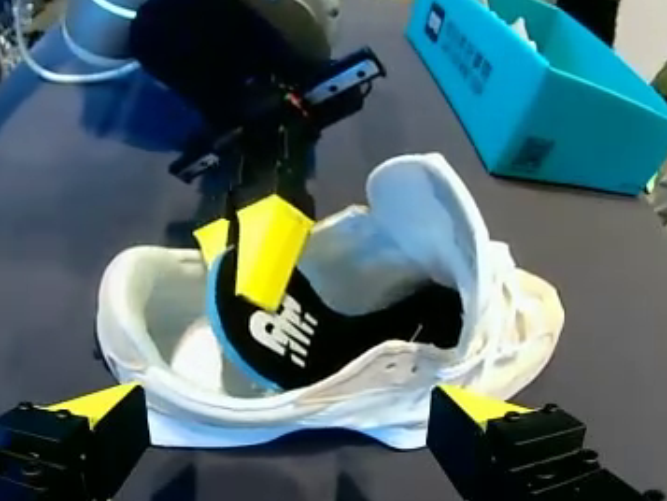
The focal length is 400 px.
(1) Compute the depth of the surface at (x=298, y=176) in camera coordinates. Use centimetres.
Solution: About 16.3 cm.
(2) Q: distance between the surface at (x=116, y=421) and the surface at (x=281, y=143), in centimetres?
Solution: ~13.0 cm
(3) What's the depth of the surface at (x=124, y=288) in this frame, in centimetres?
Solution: 13.1 cm.
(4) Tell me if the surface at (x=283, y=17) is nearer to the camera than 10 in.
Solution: yes
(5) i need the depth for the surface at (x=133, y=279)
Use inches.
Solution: The depth is 5.4 in.
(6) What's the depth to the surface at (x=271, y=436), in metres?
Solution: I'd say 0.202 m.
